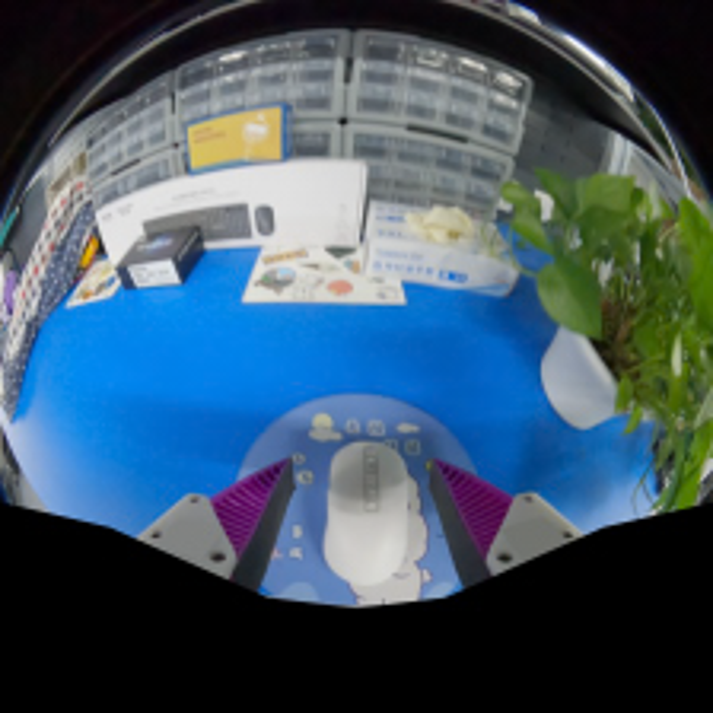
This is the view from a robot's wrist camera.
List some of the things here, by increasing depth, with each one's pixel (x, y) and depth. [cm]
1. white computer mouse: [367, 491], 18.3 cm
2. blue mouse pad: [313, 431], 23.8 cm
3. small black box: [160, 259], 30.8 cm
4. clear plastic drawer cabinet: [313, 138], 31.4 cm
5. white keyboard box: [297, 202], 34.6 cm
6. clear plastic drawer cabinet: [409, 167], 35.9 cm
7. sticker sheet: [281, 275], 36.4 cm

